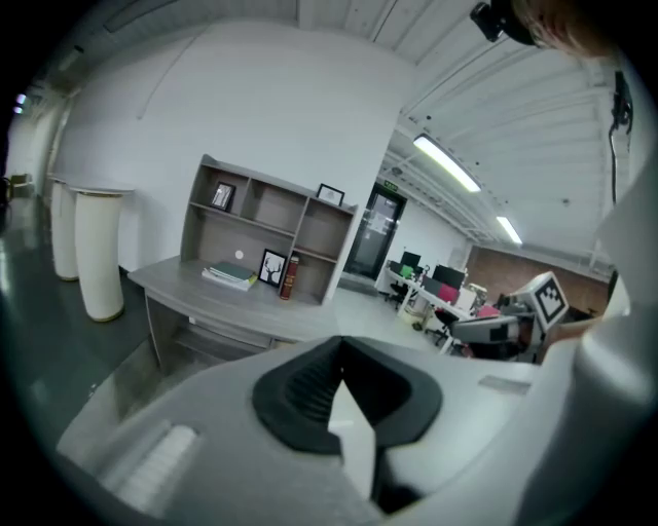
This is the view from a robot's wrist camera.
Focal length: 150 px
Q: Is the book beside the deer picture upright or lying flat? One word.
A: Upright
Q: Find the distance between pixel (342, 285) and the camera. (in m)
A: About 3.887 m.
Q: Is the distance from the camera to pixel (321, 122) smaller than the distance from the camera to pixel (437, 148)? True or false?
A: True.
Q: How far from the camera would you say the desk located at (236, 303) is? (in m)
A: About 0.619 m.
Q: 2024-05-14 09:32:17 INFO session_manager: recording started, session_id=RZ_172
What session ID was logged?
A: The logged session ID is RZ_172.
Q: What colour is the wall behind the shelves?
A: The wall behind the shelves is white.
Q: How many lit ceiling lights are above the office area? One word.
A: Two
